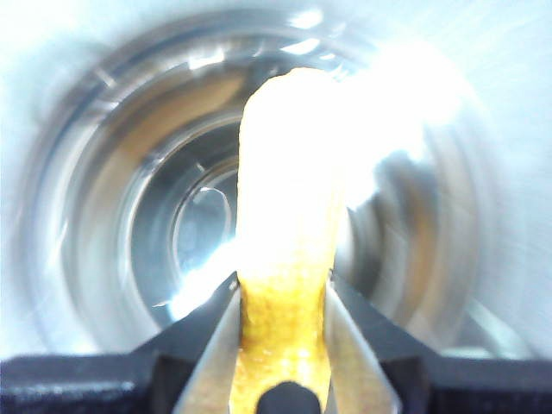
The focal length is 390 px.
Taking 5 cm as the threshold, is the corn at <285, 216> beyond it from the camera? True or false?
true
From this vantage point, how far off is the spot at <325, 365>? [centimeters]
12.8 cm
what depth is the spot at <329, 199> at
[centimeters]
11.8 cm
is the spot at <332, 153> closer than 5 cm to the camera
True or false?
false
